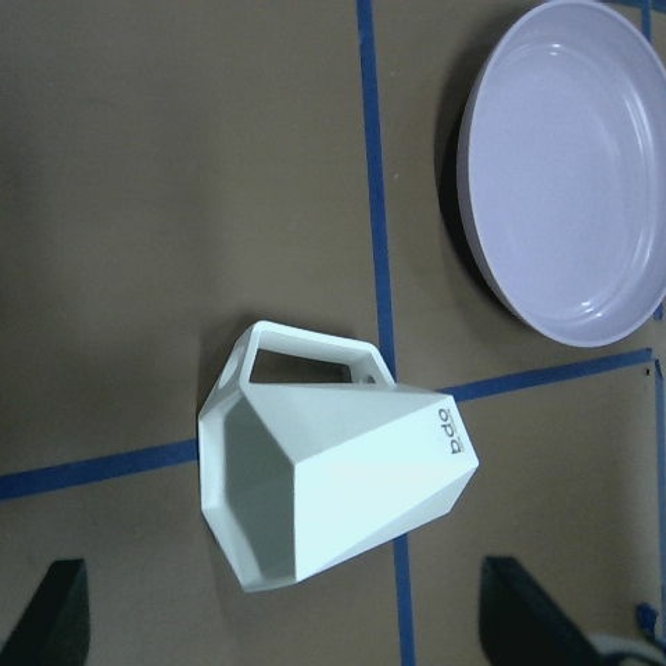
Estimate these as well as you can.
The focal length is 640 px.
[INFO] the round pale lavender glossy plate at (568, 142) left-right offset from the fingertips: right by 19.1 cm
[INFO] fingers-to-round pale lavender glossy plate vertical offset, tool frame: up by 15.1 cm
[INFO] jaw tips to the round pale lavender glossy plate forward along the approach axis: 25.0 cm
